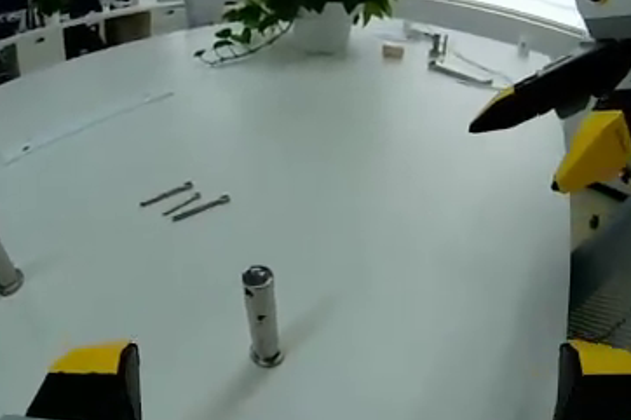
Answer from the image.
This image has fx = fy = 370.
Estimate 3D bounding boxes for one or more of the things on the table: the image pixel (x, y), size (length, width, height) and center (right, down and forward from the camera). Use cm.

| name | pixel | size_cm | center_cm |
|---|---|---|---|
| silver metal cylinder | [257, 281] | [1.6, 0.9, 6.4] | [-2.5, 5.5, 16.8] |

